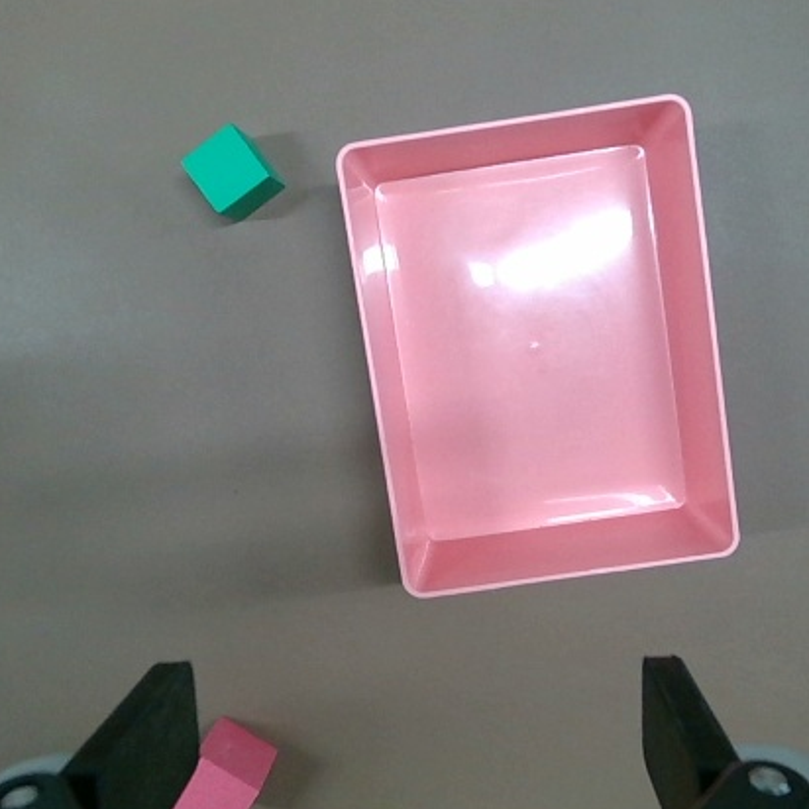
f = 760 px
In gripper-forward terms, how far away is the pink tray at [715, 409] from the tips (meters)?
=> 0.363
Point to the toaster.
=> not found
